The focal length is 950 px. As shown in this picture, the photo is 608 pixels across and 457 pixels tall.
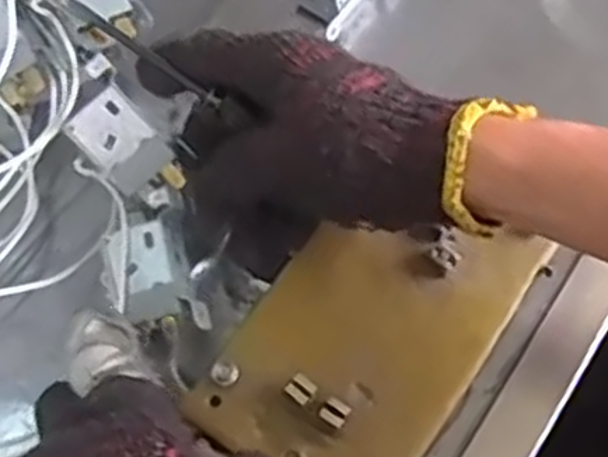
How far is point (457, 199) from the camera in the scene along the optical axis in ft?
1.196

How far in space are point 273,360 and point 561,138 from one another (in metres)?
0.158

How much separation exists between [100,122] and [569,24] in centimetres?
25.8

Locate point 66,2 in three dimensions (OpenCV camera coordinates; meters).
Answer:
(-0.108, -0.103, 0.432)

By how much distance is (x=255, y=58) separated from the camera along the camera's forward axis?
39.9cm

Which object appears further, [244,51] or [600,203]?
[244,51]

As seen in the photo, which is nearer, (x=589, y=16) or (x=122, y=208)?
(x=122, y=208)

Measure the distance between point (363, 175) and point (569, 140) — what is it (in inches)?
3.03

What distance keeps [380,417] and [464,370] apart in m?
0.044

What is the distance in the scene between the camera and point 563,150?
0.349m

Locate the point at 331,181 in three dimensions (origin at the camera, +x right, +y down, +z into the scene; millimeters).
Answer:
(11, -18, 376)

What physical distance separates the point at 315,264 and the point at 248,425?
0.261 ft

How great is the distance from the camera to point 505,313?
43.7 centimetres

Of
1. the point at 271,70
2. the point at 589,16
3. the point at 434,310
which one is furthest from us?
the point at 589,16

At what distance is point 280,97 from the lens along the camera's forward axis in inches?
15.35

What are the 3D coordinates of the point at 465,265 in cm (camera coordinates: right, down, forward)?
(7.6, 1.7, 44.8)

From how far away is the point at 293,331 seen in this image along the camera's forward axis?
42.6 centimetres

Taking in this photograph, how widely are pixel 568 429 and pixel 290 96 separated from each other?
11.61 inches

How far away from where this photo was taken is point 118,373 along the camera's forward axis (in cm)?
35.4

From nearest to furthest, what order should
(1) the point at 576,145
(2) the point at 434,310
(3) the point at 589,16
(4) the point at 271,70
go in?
(1) the point at 576,145, (4) the point at 271,70, (2) the point at 434,310, (3) the point at 589,16

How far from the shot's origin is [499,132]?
0.357 metres

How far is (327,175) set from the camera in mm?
375
